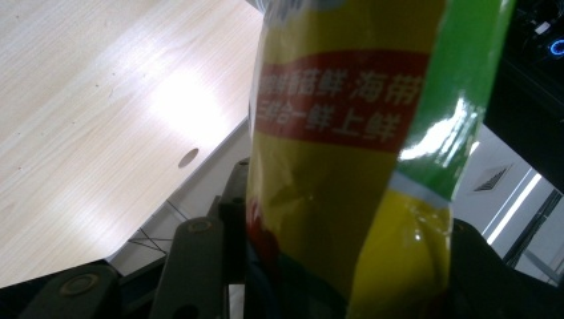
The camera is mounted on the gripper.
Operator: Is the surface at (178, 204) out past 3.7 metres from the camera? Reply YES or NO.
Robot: NO
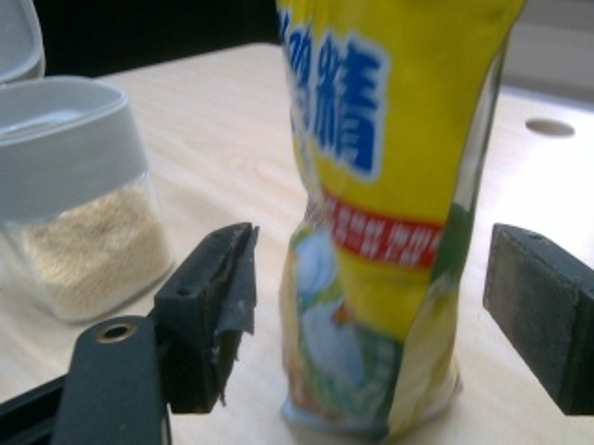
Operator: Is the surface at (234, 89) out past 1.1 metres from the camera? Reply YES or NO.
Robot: NO
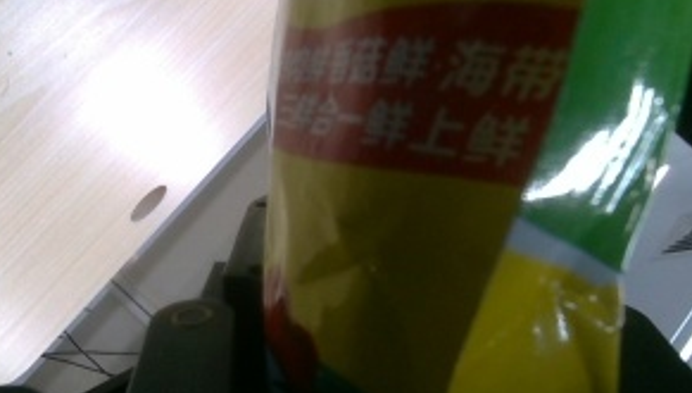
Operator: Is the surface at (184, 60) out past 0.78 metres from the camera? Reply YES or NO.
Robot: NO
